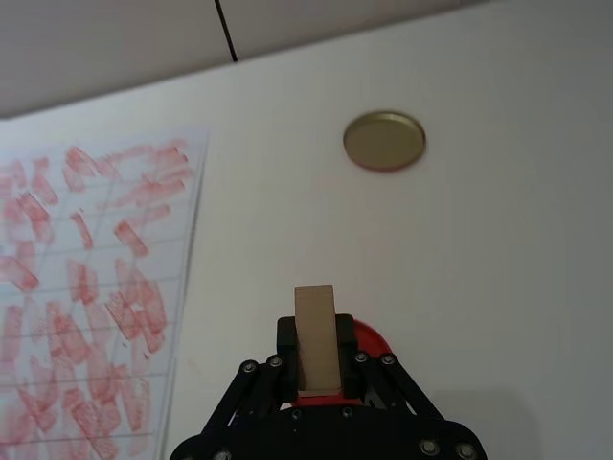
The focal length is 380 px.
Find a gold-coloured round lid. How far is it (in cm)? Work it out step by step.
Pixel: (384, 141)
Edges: (344, 141), (425, 141)
Size in the image = 425 − 344 = 81 px
True size ≈ 6.4 cm
Depth = focal length × true size ÷ size in the image = 380 × 6.4 ÷ 81 = 30.0 cm
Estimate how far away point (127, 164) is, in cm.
33.0
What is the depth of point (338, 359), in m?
0.15
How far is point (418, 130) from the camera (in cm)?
30.3
